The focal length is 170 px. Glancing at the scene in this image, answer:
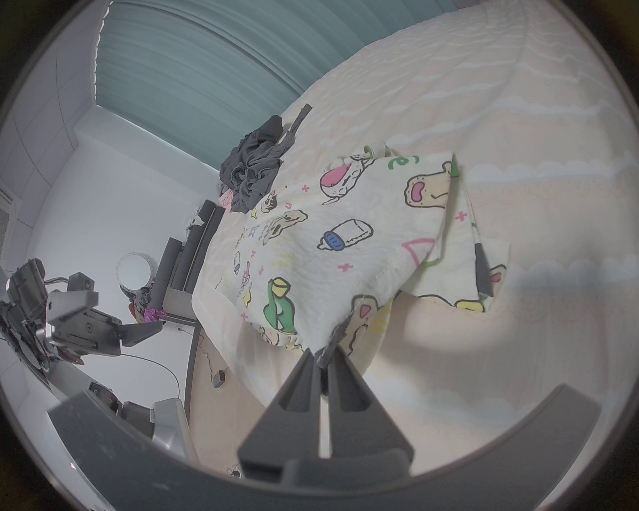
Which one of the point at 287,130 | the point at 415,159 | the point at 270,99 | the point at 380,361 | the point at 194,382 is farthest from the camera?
the point at 194,382

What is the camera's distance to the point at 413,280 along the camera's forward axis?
97mm

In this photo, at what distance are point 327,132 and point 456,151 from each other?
0.278 m

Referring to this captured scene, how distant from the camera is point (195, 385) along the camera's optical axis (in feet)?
5.205

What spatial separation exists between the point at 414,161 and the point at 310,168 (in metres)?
0.210

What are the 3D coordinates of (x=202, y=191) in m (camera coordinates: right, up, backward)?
(-1.522, 0.843, -1.912)

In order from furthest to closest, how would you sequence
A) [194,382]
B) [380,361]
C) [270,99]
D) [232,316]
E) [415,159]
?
[194,382] > [270,99] > [232,316] > [415,159] > [380,361]

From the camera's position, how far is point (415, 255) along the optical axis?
10.3 centimetres

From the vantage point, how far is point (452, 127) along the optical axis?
11.9 cm

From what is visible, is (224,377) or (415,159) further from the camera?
(224,377)

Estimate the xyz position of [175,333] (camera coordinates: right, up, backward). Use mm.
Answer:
(-1878, -1004, -1723)

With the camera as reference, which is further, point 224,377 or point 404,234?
point 224,377

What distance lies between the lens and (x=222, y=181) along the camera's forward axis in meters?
0.573

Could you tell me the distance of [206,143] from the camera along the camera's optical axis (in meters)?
1.608

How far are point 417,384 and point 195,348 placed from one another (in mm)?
2782

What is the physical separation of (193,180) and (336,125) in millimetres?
2353

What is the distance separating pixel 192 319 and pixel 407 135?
8.732 ft

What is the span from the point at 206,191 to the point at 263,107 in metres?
1.306

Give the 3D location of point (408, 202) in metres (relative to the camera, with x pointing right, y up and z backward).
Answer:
(0.070, 0.042, -0.122)

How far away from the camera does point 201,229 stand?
191.2 cm

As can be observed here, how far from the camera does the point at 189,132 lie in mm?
1426

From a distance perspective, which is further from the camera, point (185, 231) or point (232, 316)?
point (185, 231)

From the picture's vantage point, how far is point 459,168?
10.3 cm
